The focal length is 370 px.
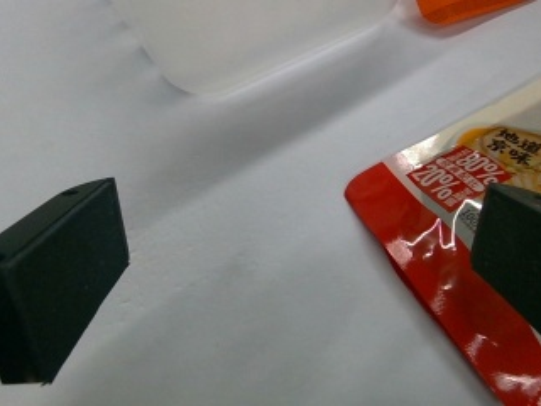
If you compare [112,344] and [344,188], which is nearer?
[112,344]

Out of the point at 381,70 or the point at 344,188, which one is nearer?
the point at 344,188

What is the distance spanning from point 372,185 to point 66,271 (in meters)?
0.110

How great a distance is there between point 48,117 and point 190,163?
7.4 cm

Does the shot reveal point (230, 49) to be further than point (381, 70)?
No

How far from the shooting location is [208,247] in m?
0.137

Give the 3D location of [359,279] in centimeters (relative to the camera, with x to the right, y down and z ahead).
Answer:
(3.2, 2.7, 13.0)

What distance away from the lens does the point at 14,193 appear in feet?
0.494

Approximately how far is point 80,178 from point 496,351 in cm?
16.4

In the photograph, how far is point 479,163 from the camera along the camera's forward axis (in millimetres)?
139

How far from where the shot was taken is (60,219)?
70 mm

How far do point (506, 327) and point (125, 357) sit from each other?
0.121 meters

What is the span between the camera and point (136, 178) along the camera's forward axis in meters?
0.153

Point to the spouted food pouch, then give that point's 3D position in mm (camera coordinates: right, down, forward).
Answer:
(460, 180), at (71, -9, 135)

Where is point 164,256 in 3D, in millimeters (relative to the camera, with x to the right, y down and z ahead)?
(-39, 20, 136)

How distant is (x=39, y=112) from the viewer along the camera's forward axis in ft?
0.563

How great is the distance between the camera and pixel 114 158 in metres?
0.158

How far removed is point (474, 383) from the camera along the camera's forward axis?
11.4 cm
